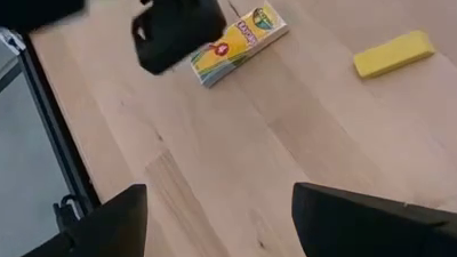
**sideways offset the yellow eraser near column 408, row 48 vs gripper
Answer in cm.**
right: 16.2 centimetres

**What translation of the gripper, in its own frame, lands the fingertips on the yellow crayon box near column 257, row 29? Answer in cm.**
right: 5.3 centimetres, then up: 2.9 centimetres, then forward: 26.9 centimetres

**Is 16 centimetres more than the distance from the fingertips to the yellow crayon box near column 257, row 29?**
nope

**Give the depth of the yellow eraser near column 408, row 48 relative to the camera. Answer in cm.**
~29.1 centimetres

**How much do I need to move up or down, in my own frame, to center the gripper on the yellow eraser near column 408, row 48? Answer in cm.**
up: 1.9 centimetres

